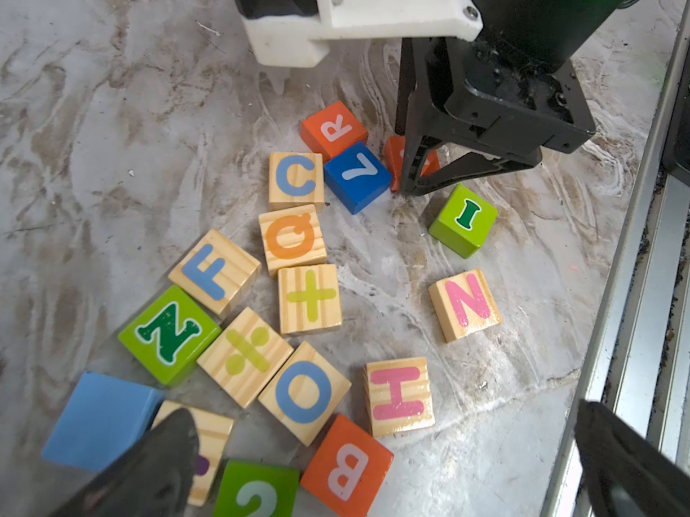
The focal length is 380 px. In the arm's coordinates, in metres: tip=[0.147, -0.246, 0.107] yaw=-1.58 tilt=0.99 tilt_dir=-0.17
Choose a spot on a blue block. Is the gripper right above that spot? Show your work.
Blue block: at (109, 413)
Where the gripper would land: (347, 427)
Gap right in the picture ≈ -0.094 m
Gap up in the picture ≈ 0.005 m
Picture right, in the arm's axes = (cos(yaw), sin(yaw)) = (cos(-1.58), sin(-1.58)) = (-0.009, -1.000)
Picture up, in the arm's axes = (-sin(yaw), cos(yaw)) = (1.000, -0.009)
Move = gap right × picture right + gap up × picture up = -0.094 × (-0.009, -1.000) + 0.005 × (1.000, -0.009) = (0.006, 0.094) m
New position = tip + move = (0.147, -0.246) + (0.006, 0.094) = (0.153, -0.152) m
Length of the move = √(0.006² + 0.094²) = 0.094 m
Lined up (within 0.02 m)? 0.094 ≥ 0.02, so no
